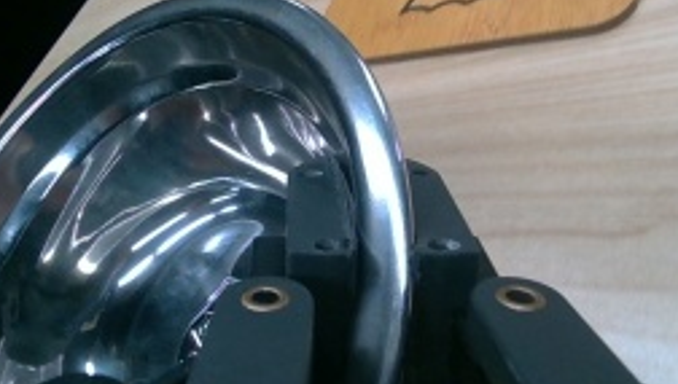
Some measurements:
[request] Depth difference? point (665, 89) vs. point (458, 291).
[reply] 9.1 cm
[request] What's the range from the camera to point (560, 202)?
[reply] 16.8 cm
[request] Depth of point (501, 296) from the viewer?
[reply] 7.5 cm
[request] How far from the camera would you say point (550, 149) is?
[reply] 18.0 cm
